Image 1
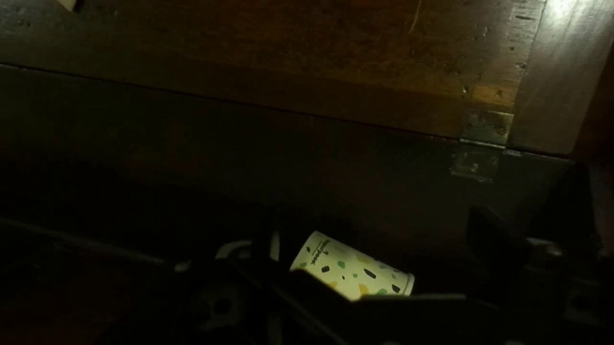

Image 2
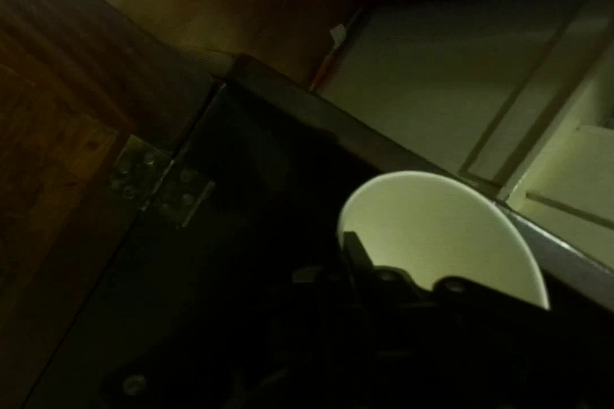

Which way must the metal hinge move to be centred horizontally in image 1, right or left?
Left.
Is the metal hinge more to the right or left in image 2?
Left.
